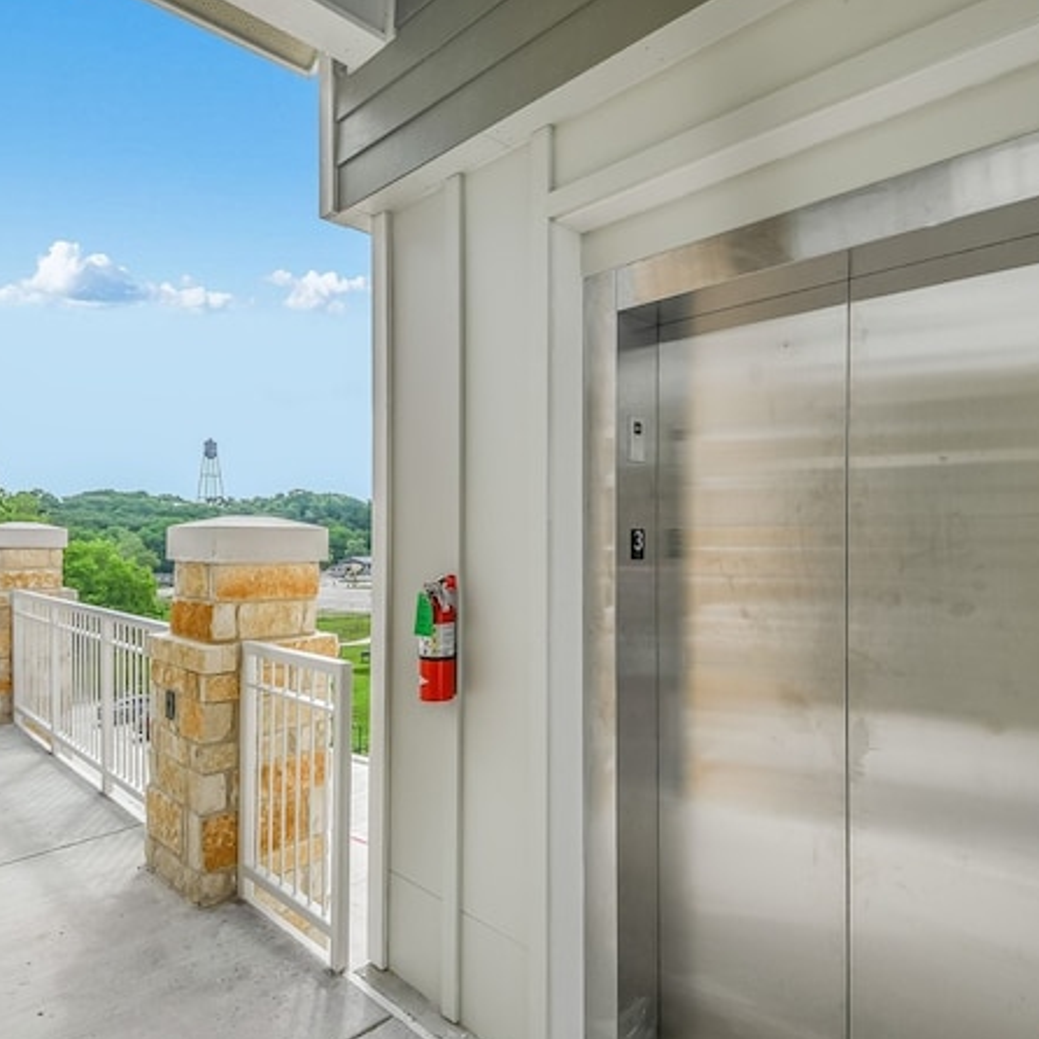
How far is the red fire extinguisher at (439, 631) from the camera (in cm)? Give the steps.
Edges: (438, 577), (438, 703)
Actual span ~ 38.3 cm
Apparent span = 703 - 577 = 126 px
Focal length ~ 700 px
Distance from the camera = focal length * actual span / apparent span = 700 * 38.3 / 126 = 212.8 cm
